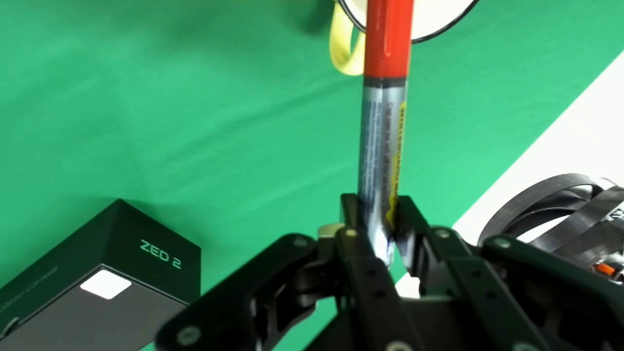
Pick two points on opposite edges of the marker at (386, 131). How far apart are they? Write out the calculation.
Actual span ~ 1.7 cm
Endpoints: (361, 130), (402, 133)
Span in pixels = sqrt((402 - 361)**2 + (133 - 130)**2) = 41 px
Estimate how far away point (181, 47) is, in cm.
25.7
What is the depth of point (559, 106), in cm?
40.1
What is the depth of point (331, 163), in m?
0.366
